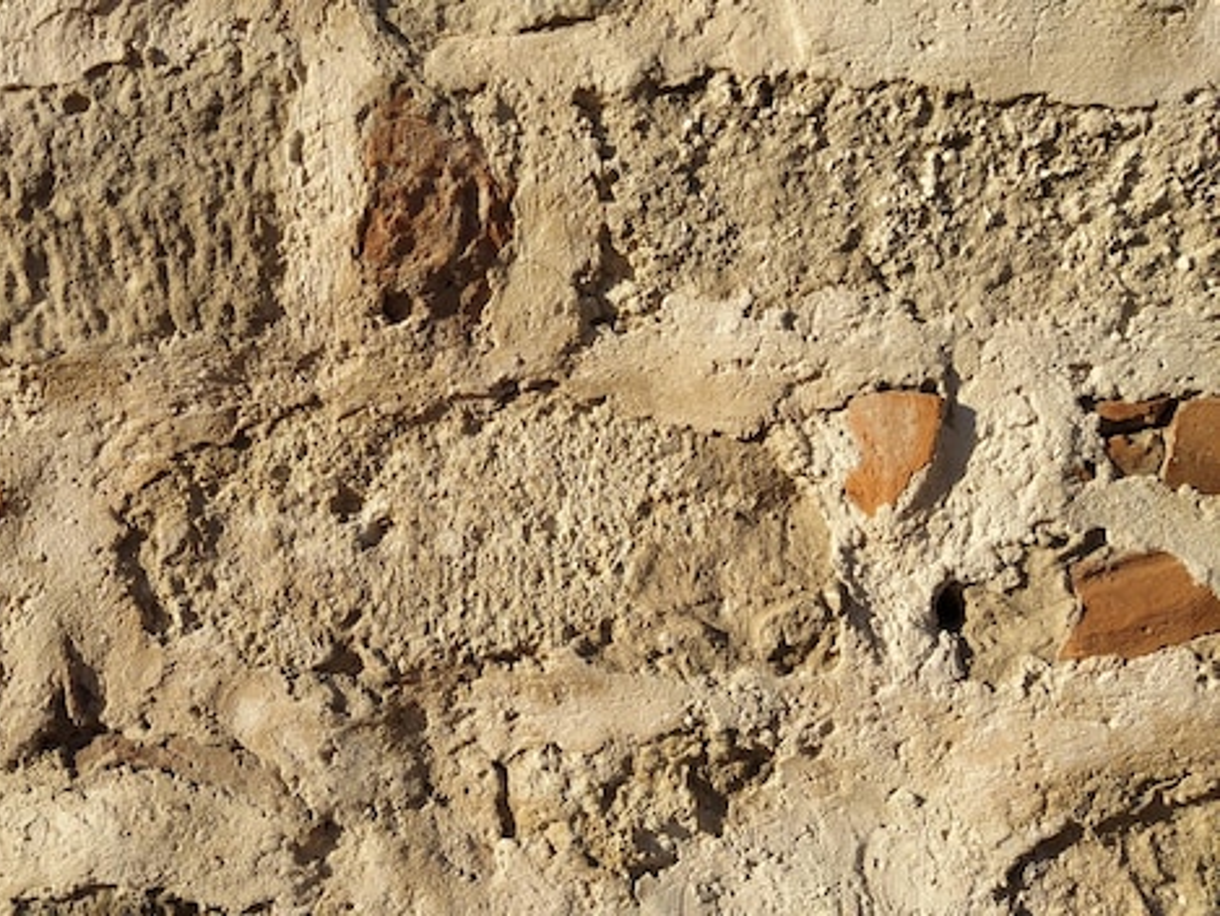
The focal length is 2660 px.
The span of the small stone chip @ (890, 443) along its longest direction is 7 centimetres.
The physical length of the reddish brown stone @ (430, 212) comes to roughly 13 centimetres.
To fit around the small stone chip @ (890, 443), the fingers should spread 5 centimetres.
The width of the reddish brown stone @ (430, 212) is 8 centimetres.
In the real scene, the reddish brown stone @ (430, 212) and the small stone chip @ (890, 443) are separated by 29 centimetres, point to point.
